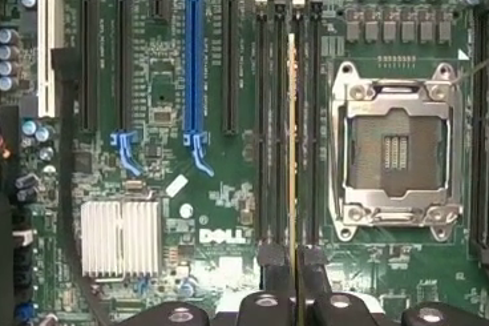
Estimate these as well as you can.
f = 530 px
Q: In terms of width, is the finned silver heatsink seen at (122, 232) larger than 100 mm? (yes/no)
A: No.
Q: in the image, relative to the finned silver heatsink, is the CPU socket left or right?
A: Right.
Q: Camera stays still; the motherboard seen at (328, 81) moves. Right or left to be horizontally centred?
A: Left.
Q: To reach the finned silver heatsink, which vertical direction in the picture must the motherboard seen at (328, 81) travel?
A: Down.
